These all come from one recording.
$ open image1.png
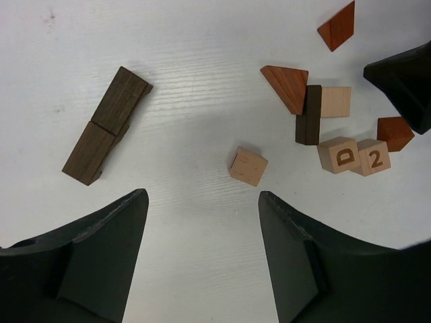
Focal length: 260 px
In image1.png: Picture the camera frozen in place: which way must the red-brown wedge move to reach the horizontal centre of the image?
left

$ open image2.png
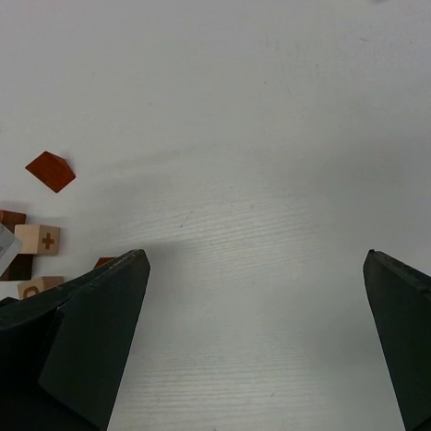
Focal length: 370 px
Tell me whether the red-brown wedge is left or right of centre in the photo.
left

